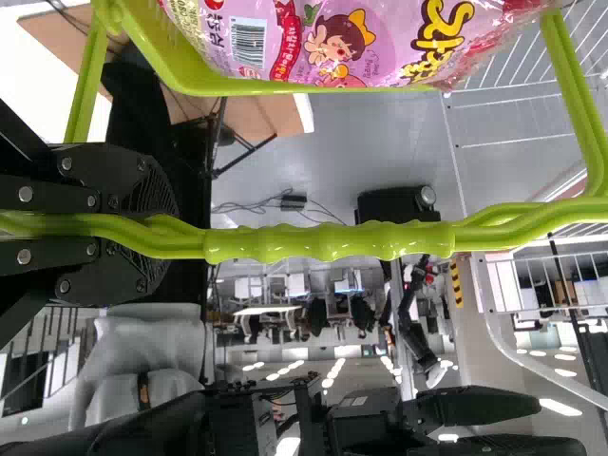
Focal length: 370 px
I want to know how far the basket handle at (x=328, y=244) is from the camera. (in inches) 6.1 inches
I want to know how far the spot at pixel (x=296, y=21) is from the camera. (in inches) 8.0 inches
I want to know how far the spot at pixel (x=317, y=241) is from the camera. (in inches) 6.2 inches
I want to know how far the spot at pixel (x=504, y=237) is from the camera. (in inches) 6.2 inches
